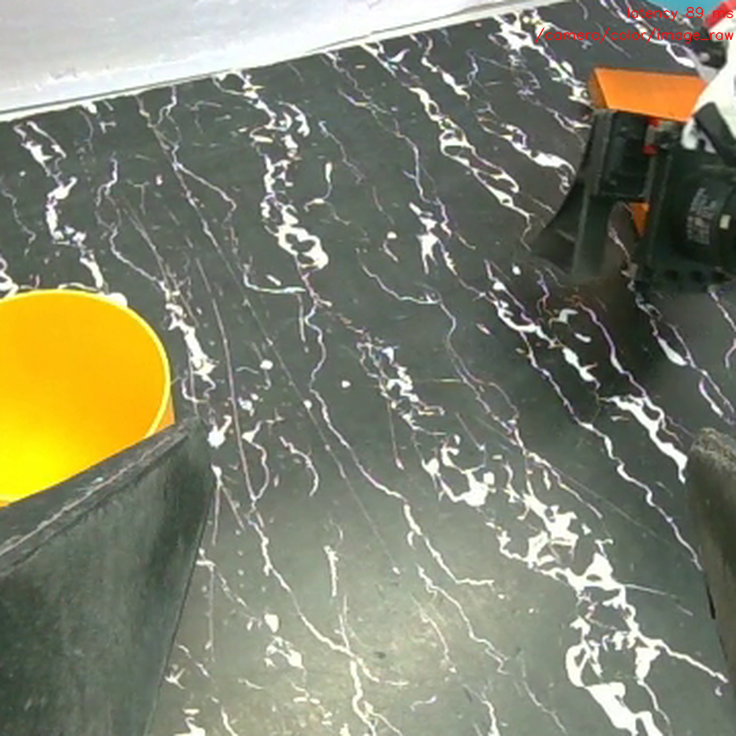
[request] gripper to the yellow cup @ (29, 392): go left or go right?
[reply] The lateral correction needed for the yellow cup @ (29, 392) is to the left.
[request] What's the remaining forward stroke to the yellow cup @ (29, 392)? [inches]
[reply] Along where the gripper points, the separation between its tips and the yellow cup @ (29, 392) is 4 inches.
